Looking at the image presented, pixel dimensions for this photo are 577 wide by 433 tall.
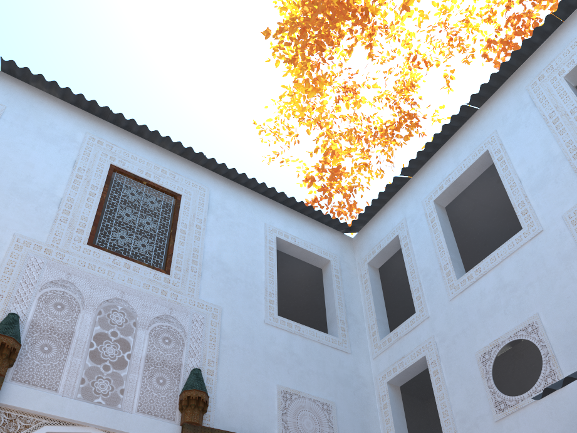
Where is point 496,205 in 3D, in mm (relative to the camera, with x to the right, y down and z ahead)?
(2190, -105, 5877)

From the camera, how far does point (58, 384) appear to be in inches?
125

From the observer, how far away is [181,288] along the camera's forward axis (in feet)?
13.9

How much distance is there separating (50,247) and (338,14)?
7.35 metres

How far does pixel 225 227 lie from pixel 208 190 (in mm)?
435

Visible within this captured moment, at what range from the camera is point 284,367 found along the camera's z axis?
4261 mm

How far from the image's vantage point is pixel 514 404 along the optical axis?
11.2 feet

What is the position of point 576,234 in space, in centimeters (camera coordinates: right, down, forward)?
(187, 12, 360)

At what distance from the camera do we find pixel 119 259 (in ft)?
13.4

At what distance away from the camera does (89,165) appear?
180 inches

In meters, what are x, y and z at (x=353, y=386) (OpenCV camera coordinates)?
(0.56, 1.45, 4.55)

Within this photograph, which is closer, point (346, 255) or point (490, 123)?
point (490, 123)

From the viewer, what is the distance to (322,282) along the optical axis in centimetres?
660

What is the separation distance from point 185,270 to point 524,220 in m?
2.60

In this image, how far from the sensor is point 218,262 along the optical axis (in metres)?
4.66

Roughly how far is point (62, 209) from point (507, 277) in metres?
3.29

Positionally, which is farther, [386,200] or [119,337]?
[386,200]

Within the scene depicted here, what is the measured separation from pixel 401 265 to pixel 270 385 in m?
2.88

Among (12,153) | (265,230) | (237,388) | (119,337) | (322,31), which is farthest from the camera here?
(322,31)

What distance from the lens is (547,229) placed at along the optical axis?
12.6ft

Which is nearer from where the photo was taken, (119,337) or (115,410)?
(115,410)

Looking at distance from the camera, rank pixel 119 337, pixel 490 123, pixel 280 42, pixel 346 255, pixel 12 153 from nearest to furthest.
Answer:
pixel 119 337 → pixel 12 153 → pixel 490 123 → pixel 346 255 → pixel 280 42

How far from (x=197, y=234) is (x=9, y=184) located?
57.7 inches
